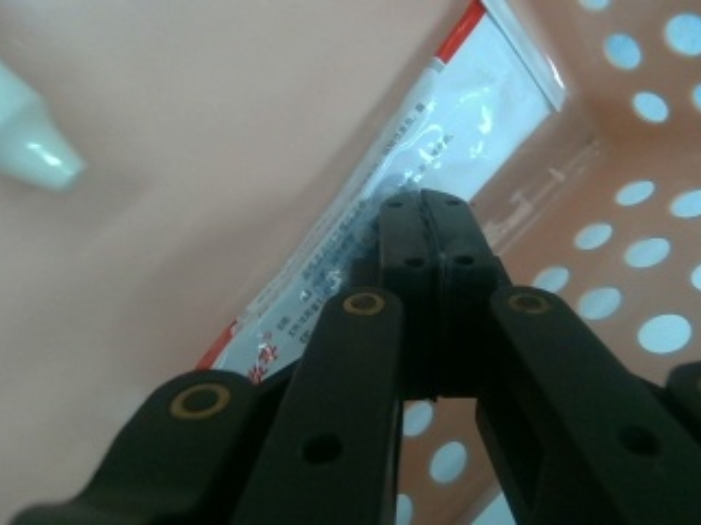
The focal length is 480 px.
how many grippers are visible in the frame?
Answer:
There is one gripper in the frame.
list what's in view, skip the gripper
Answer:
white and red packet, orange basket with holes, pale tapered tip
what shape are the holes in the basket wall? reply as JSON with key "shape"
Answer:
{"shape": "round"}
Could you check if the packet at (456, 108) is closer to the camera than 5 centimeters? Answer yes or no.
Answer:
no
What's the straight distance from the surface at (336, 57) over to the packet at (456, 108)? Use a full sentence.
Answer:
The Euclidean distance from the surface at (336, 57) to the packet at (456, 108) measures 2.9 centimeters.
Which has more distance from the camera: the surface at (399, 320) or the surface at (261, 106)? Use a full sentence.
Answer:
Of the surface at (261, 106) and the surface at (399, 320), the camera is farther from the surface at (261, 106).
